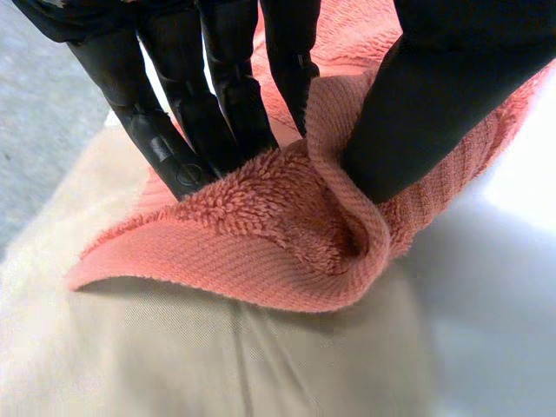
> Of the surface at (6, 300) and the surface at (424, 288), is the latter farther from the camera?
No
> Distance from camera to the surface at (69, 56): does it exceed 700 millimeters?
No
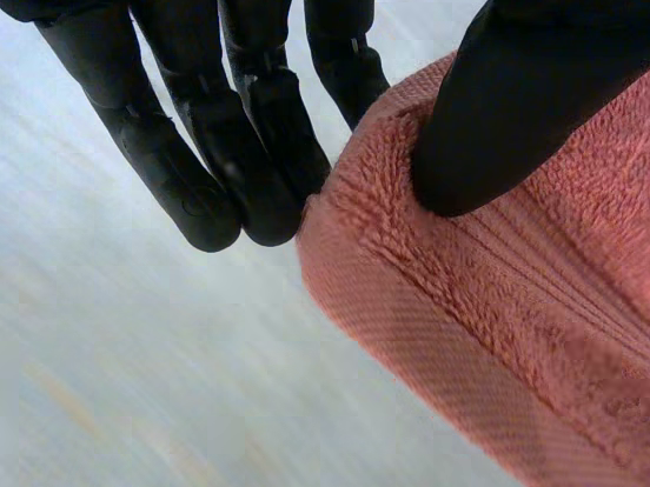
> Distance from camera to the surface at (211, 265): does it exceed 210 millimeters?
Yes
